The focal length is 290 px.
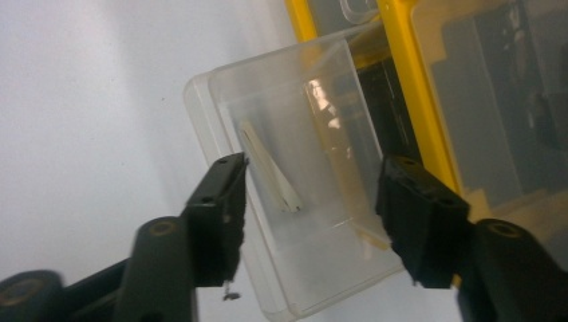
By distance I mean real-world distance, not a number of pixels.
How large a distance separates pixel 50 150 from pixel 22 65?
2.35 inches

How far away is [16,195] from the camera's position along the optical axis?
19.5cm

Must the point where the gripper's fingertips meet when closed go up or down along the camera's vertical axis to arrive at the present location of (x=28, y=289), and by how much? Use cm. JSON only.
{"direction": "down", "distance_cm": 1.7}

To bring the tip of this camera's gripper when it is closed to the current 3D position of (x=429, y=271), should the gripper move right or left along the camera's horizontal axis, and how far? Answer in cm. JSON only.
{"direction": "right", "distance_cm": 3.1}

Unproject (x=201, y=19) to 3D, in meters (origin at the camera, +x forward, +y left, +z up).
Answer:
(0.221, 0.062, 0.107)

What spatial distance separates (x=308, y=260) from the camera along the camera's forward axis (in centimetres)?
24.2

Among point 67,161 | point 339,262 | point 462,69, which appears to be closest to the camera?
point 462,69

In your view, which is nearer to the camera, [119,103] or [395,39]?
[395,39]

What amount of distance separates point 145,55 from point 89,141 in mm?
73

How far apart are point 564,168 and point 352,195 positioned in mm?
133

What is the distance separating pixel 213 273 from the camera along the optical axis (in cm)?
7.8

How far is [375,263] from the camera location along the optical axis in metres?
0.257

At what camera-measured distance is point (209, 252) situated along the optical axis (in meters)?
0.076

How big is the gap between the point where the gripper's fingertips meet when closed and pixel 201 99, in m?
0.056

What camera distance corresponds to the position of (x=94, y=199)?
0.206 meters

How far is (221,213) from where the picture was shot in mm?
74

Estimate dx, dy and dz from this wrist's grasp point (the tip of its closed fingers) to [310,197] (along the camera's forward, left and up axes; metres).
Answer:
(0.130, -0.013, -0.024)

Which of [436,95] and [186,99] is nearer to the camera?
[436,95]

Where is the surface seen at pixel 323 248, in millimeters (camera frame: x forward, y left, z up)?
(245, -34, -74)

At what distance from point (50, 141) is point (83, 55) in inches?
2.52

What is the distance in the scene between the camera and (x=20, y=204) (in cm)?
19.6

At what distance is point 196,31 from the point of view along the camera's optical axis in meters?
0.220

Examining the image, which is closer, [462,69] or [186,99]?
[462,69]

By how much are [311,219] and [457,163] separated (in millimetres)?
137

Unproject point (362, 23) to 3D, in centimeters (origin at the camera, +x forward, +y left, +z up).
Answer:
(14.3, -3.9, 6.8)

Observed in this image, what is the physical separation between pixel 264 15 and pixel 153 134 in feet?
0.417

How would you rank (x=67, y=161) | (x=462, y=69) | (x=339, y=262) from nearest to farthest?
(x=462, y=69)
(x=67, y=161)
(x=339, y=262)
